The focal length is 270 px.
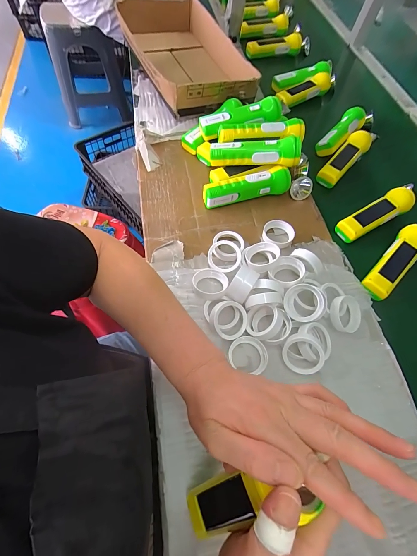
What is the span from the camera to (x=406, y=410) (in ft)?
1.10

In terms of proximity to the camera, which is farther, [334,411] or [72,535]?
[334,411]

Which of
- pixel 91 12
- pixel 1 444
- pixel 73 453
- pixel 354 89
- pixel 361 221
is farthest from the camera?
pixel 91 12

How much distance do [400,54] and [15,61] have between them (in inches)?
74.30

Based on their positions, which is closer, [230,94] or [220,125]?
[220,125]

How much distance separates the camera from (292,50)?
2.238 feet

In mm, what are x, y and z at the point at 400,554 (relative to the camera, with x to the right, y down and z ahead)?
(198, 285, 274)

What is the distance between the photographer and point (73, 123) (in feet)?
5.06

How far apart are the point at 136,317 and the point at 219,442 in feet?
0.45

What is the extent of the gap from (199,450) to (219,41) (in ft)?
2.66

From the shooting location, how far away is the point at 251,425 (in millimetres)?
187

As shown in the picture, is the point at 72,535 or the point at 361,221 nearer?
the point at 72,535

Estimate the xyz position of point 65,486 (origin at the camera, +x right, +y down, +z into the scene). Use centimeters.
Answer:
(-8.6, 12.5, 15.9)

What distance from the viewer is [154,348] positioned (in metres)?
0.27

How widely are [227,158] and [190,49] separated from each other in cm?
44.1

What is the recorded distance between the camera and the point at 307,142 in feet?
3.12

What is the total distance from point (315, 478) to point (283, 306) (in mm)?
230

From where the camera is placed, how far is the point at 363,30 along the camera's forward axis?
2.312 ft

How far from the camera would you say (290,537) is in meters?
0.16

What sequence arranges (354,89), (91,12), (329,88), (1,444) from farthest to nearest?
(91,12)
(354,89)
(329,88)
(1,444)

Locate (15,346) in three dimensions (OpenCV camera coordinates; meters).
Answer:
(-0.127, 0.045, 0.174)

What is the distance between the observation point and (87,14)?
103.5 cm

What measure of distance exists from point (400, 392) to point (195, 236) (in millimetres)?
367
